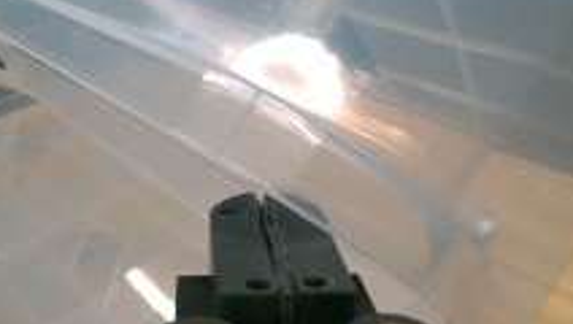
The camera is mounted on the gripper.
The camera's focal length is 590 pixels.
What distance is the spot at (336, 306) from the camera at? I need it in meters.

Somewhere near 0.08 m.

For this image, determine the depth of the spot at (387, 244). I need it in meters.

The depth is 0.10 m.

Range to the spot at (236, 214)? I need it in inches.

I'd say 4 in.

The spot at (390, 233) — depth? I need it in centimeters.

It's 10 cm away.

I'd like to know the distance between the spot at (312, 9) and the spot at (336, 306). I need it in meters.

~0.06 m

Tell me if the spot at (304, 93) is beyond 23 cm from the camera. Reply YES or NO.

NO

